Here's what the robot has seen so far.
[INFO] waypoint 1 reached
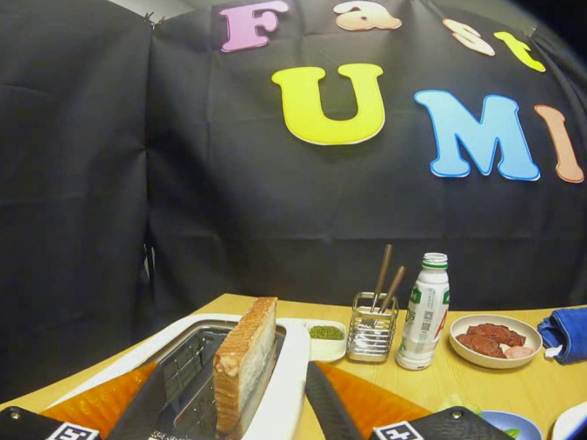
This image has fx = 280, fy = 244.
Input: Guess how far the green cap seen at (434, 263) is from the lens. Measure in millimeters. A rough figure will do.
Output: roughly 370 mm
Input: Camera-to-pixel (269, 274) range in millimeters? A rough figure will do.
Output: roughly 797 mm
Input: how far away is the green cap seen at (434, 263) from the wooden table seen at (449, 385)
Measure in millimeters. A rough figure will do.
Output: roughly 210 mm
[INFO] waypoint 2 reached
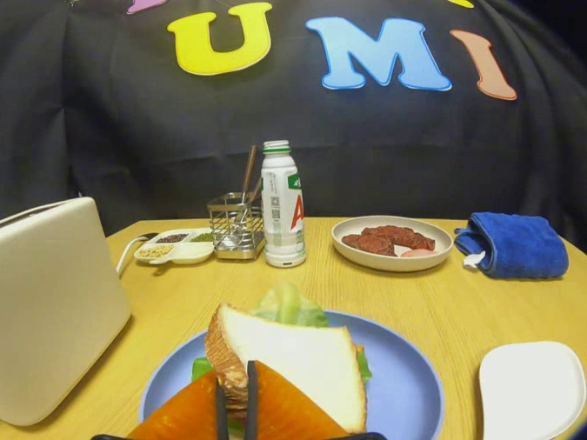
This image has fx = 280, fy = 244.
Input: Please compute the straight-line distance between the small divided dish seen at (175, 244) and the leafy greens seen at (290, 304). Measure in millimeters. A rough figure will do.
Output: roughly 316 mm
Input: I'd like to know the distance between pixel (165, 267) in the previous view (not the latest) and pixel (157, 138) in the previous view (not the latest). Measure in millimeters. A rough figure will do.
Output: roughly 536 mm
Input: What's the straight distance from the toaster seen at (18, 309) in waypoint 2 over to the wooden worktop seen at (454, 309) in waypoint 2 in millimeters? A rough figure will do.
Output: roughly 426 mm
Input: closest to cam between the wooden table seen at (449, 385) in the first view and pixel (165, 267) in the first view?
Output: the wooden table seen at (449, 385) in the first view
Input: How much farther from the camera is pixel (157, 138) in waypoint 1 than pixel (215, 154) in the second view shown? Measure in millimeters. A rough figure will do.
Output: 157 mm
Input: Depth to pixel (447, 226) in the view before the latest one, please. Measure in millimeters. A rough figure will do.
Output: roughly 673 mm
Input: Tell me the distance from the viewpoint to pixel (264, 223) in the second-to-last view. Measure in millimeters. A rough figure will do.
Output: roughly 803 mm
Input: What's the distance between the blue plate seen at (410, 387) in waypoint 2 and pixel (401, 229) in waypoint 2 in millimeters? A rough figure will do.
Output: roughly 384 mm
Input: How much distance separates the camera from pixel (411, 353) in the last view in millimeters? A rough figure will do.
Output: roughly 189 mm
